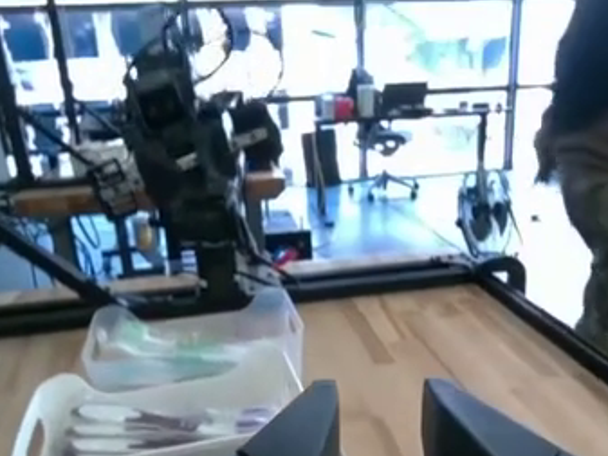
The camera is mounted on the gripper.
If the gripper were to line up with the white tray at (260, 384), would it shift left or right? left
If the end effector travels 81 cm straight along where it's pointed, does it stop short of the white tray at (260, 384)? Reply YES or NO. NO
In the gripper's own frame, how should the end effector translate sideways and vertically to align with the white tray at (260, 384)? left by 7.7 cm, then down by 18.7 cm
